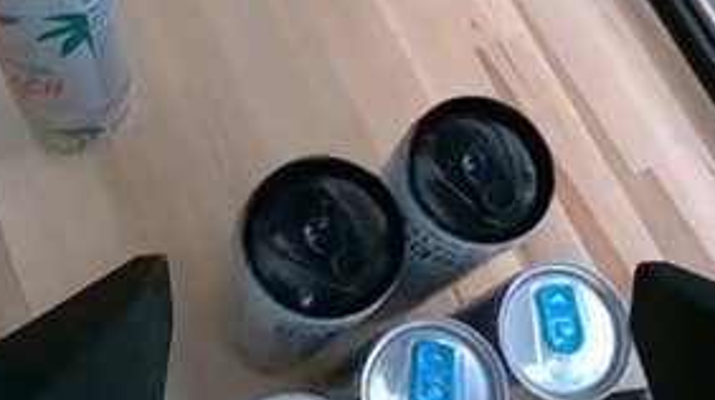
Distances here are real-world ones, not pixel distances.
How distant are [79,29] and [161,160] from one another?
0.120m

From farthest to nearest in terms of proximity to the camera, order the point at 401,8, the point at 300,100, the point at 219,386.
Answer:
the point at 401,8, the point at 300,100, the point at 219,386

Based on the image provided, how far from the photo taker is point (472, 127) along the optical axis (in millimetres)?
294

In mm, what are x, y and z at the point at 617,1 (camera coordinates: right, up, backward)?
(181, 139, -567)

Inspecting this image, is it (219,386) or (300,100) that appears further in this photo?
(300,100)

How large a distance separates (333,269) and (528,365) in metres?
0.081

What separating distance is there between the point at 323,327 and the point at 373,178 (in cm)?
5.2

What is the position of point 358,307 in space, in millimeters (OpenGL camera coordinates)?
(0, -34, -264)

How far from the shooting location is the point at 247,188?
430 millimetres

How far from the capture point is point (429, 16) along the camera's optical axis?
1.752ft

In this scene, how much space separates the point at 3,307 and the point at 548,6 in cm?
38.8

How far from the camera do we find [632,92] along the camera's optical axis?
547 millimetres

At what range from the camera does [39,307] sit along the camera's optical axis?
1.288ft

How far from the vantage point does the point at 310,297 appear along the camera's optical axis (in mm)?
263

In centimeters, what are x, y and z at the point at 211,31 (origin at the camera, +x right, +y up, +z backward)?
(-8.1, 9.4, -45.2)

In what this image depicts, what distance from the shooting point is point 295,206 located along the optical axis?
0.270 metres

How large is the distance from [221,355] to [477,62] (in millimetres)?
253

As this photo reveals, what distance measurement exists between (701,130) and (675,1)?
9.2 centimetres

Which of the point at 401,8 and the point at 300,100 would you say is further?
the point at 401,8

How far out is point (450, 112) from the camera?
29.4 cm

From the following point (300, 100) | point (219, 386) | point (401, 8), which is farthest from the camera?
point (401, 8)

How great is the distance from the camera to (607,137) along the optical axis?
53.2 centimetres
